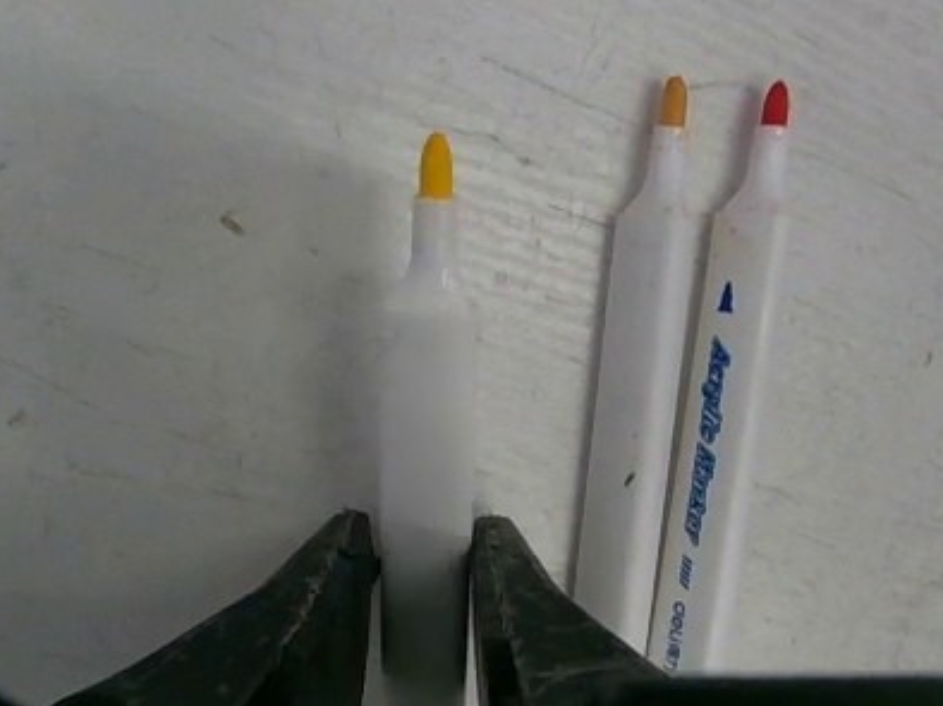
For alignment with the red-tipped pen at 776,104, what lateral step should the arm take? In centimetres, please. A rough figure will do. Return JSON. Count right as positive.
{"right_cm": 5}
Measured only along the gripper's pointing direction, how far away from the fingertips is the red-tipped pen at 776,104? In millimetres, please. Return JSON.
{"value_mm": 49}
